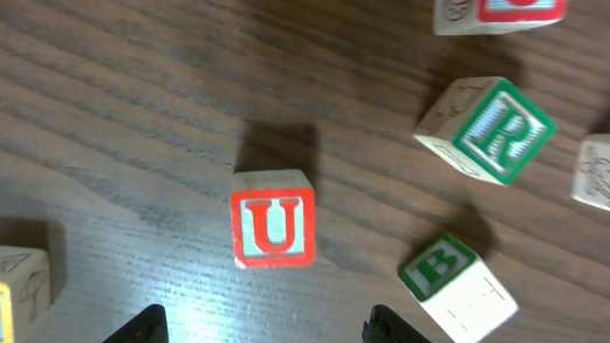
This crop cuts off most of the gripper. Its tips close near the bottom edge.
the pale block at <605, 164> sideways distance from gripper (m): 0.141 right
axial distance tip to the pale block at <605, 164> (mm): 74
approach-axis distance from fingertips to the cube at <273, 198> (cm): 4.8
